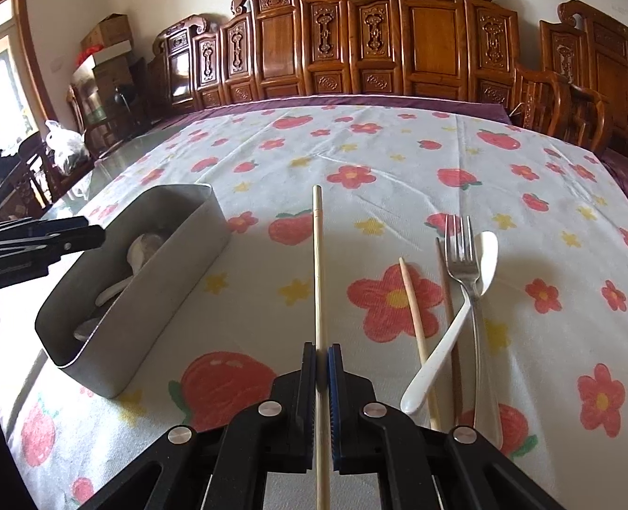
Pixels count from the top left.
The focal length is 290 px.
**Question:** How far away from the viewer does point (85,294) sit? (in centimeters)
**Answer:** 23.2

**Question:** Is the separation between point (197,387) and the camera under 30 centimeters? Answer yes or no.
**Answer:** Yes

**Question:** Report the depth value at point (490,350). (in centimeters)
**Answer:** 15.5

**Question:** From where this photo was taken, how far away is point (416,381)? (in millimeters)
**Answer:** 143

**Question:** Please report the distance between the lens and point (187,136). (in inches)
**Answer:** 24.7

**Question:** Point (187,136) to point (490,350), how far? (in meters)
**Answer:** 0.734

